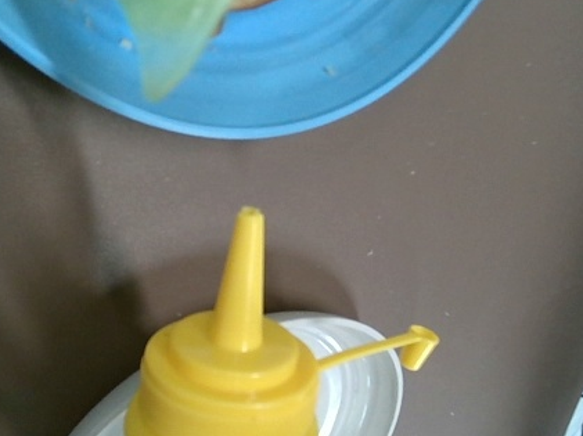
1. Depth to the nozzle at <236, 331>, please.
[a] 149 mm
[b] 106 mm
b
2. What's the span of the nozzle at <236, 331> along its longest direction?
[a] 16 mm
[b] 27 mm
b
3. closest to cam between the mustard bottle and the blue plate?
[a] the mustard bottle
[b] the blue plate
a
4. what is distance between the blue plate at <291, 65> and the nozzle at <236, 331>
[a] 103 mm
[b] 188 mm
a
